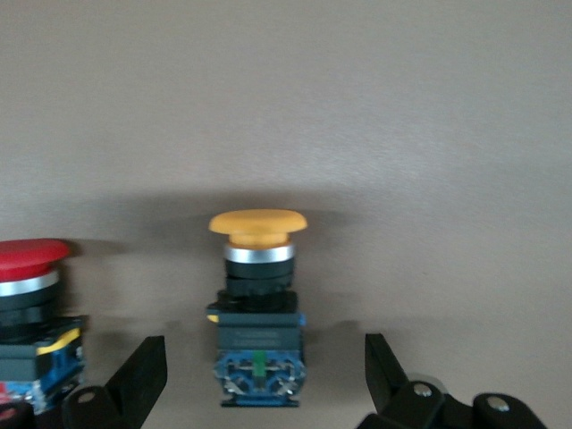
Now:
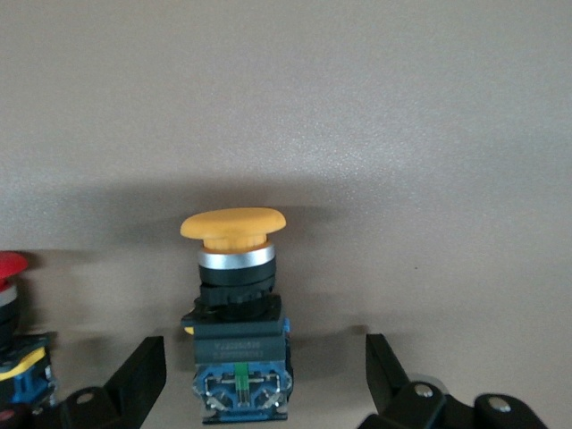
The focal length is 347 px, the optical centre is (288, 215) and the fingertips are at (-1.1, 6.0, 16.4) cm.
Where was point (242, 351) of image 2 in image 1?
[260, 339]
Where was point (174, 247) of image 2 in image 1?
[201, 242]
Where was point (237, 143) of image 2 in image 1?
[263, 150]
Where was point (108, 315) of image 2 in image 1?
[137, 303]
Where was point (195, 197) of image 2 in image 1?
[222, 198]
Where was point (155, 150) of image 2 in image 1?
[189, 153]
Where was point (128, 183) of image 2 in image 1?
[162, 182]
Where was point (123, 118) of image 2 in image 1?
[160, 122]
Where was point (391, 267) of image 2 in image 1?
[402, 272]
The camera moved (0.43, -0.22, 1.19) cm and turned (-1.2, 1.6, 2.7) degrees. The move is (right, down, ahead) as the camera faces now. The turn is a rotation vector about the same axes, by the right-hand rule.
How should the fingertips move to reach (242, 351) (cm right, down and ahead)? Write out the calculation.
In image 1: (260, 339)
Lens distortion: small
Without the rotation = (260, 339) rotated by (1.2, -1.6, -2.7) degrees = (256, 333)
Parallax in y = 333 - 351 = -18 px
Pixels from centre = 333 - 215 = 118 px
Depth = (focal length * move down - pixels from centre * move ahead) / parallax = (347 * (-0.22) - 118 * 1.19) / (-18) = (-76.34 - 140.42) / (-18) = -216.76 / (-18) = 12.0 cm
Right of the camera = (x - centre x) * depth / focal length = (242 - 288) * 12.0 / 347 = -1.6 cm
Down from the camera = (y - centre y) * depth / focal length = (351 - 215) * 12.0 / 347 = 4.7 cm
Offset = (right, down, depth) - fingertips = (-1.6, 4.7, 12.0) - (-1.1, 6.0, 16.4) = (-0.5, -1.3, -4.4) cm
Would closing now pinch that exact spot? maybe
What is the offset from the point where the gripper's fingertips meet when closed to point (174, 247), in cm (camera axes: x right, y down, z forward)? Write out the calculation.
In image 1: (201, 242)
Lens distortion: small
Without the rotation = (201, 242) rotated by (1.2, -1.6, -2.7) degrees = (192, 239)
Parallax in x = 192 - 174 = 18 px
Pixels from centre = 192 - 288 = -96 px
Depth = (focal length * move right - pixels from centre * move ahead) / parallax = (347 * 0.43 - (-96) * 1.19) / 18 = (149.21 - (-114.24)) / 18 = 263.45 / 18 = 14.6 cm
Right of the camera = (x - centre x) * depth / focal length = (174 - 288) * 14.6 / 347 = -4.8 cm
Down from the camera = (y - centre y) * depth / focal length = (247 - 215) * 14.6 / 347 = 1.3 cm
Offset = (right, down, depth) - fingertips = (-4.8, 1.3, 14.6) - (-1.1, 6.0, 16.4) = (-3.7, -4.7, -1.8) cm
Would closing now pinch that exact spot? no
